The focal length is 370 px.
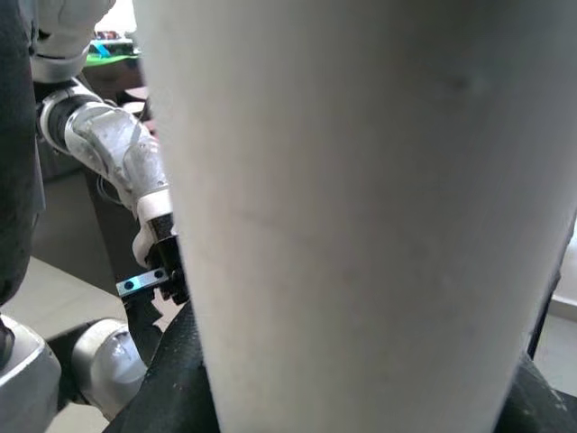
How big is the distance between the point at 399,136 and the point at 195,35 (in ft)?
0.092

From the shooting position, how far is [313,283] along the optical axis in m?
0.052

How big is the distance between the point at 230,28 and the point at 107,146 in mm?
337

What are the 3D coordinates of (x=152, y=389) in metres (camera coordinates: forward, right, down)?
(0.065, -0.024, 0.031)

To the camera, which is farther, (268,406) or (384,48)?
(268,406)

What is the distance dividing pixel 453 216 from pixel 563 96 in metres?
0.018

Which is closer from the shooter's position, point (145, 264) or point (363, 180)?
point (363, 180)

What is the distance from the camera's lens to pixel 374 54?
41 mm

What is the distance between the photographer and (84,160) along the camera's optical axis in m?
0.358

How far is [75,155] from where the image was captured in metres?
0.365

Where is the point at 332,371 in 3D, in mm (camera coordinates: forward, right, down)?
(56, 7, 24)

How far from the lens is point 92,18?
320 mm

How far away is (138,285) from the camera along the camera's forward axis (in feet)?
0.939

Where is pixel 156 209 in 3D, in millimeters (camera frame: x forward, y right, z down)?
(287, -103, -3)

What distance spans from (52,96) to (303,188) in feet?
1.375

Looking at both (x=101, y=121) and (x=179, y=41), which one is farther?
(x=101, y=121)

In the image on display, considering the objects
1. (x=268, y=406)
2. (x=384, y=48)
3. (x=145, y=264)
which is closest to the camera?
(x=384, y=48)

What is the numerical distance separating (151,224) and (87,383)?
0.743ft

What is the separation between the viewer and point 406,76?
0.041 meters

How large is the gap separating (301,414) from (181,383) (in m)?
0.022

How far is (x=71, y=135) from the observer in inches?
13.94

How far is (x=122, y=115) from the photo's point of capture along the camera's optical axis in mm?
360

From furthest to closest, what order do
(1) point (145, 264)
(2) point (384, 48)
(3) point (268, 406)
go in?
(1) point (145, 264)
(3) point (268, 406)
(2) point (384, 48)
